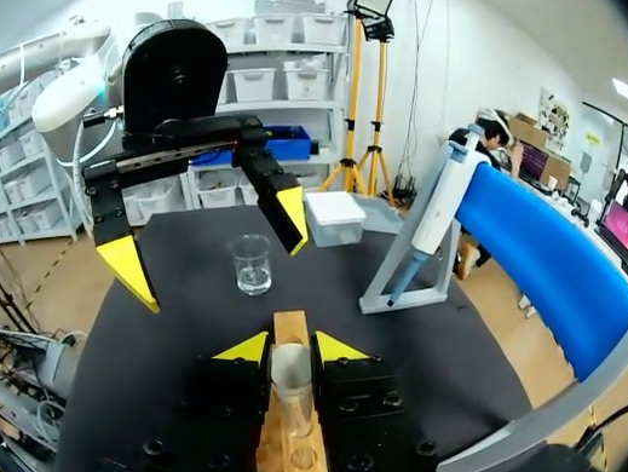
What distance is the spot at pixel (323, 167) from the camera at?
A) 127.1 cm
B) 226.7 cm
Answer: B) 226.7 cm
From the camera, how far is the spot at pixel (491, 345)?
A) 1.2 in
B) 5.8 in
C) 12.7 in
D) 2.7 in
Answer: C) 12.7 in
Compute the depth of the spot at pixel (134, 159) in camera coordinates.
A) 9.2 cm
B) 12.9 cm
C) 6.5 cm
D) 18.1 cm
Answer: B) 12.9 cm
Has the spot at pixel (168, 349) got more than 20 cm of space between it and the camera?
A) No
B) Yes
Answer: B) Yes
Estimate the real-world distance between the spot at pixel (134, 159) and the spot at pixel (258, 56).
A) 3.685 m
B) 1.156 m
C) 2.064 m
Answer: C) 2.064 m
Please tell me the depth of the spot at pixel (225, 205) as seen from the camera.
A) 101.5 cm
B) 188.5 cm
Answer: B) 188.5 cm
